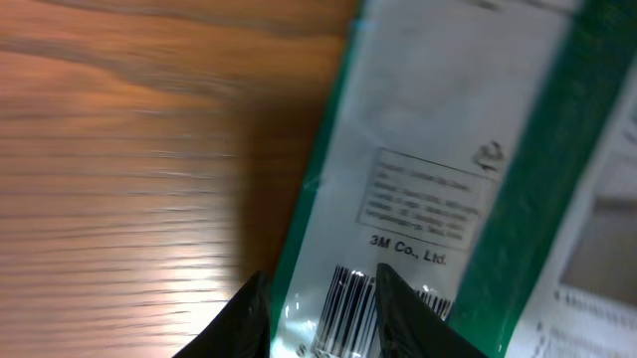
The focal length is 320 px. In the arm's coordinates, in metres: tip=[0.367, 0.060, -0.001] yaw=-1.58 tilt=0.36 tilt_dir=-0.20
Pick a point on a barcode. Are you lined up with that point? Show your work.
Barcode: pixel (346, 292)
Going straight down, the gripper lands at: (314, 291)
Error right in the picture ≈ 0.009 m
Error up in the picture ≈ 0.000 m
Picture right, in the arm's axes = (cos(yaw), sin(yaw)) = (cos(-1.58), sin(-1.58)) = (-0.009, -1.000)
Picture up, in the arm's axes = (-sin(yaw), cos(yaw)) = (1.000, -0.009)
Move = error right × picture right + error up × picture up = 0.009 × (-0.009, -1.000) + 0.000 × (1.000, -0.009) = (0.000, -0.009) m
Target = tip + move = (0.367, 0.060) + (0.000, -0.009) = (0.367, 0.051) m
Distance to move = √(0.000² + (-0.009)²) = 0.009 m
Lined up (within 0.02 m)? 0.009 < 0.02, so yes
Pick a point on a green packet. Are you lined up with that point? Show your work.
Green packet: pixel (437, 149)
Going straight down, the gripper lands at: (314, 291)
Error right in the picture ≈ 0.036 m
Error up in the picture ≈ 0.043 m
Picture right, in the arm's axes = (cos(yaw), sin(yaw)) = (cos(-1.58), sin(-1.58)) = (-0.009, -1.000)
Picture up, in the arm's axes = (-sin(yaw), cos(yaw)) = (1.000, -0.009)
Move = error right × picture right + error up × picture up = 0.036 × (-0.009, -1.000) + 0.043 × (1.000, -0.009) = (0.043, -0.036) m
Target = tip + move = (0.367, 0.060) + (0.043, -0.036) = (0.410, 0.024) m
Distance to move = √(0.043² + (-0.036)²) = 0.056 m
Lined up (within 0.02 m)? 0.056 ≥ 0.02, so no
